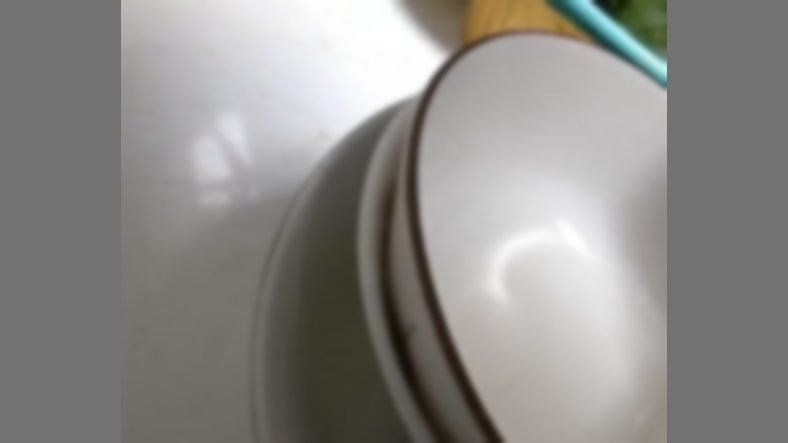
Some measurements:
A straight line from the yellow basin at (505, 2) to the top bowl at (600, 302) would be 306 mm long.
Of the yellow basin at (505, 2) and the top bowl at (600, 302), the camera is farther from the yellow basin.
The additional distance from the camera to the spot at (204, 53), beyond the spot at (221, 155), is 48 mm.
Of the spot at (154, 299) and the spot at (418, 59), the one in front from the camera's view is the spot at (154, 299).
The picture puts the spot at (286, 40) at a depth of 365 mm.
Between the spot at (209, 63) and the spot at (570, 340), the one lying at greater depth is the spot at (209, 63).
